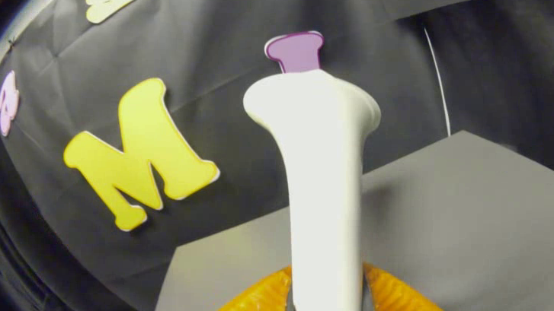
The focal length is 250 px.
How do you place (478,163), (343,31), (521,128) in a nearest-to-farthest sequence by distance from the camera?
(478,163) < (521,128) < (343,31)

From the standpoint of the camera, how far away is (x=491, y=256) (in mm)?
114

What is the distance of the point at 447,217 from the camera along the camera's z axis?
18.0 cm

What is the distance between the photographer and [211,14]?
1.479 ft

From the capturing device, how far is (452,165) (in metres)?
0.248

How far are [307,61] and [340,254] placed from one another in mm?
480

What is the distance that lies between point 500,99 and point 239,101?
0.538 meters

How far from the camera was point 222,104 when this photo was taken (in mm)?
529

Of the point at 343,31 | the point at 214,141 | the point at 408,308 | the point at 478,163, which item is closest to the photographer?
the point at 408,308

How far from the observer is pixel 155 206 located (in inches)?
23.04

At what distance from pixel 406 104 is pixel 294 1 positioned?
381 millimetres

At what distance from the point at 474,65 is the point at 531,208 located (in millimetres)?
362

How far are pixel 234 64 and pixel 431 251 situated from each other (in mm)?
518

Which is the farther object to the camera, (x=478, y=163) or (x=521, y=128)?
(x=521, y=128)

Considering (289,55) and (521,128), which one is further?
(289,55)

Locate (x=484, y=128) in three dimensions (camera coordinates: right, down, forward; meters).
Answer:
(0.427, -0.074, 0.377)

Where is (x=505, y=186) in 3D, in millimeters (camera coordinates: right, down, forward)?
(226, 34, 164)

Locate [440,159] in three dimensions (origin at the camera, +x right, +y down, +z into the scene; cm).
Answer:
(21.5, 0.4, 27.5)

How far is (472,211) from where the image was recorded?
0.550 feet

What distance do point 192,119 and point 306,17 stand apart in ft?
1.178

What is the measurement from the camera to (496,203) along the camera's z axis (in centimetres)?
15.6

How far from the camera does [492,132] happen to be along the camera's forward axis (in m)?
0.356

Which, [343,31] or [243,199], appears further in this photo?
[243,199]
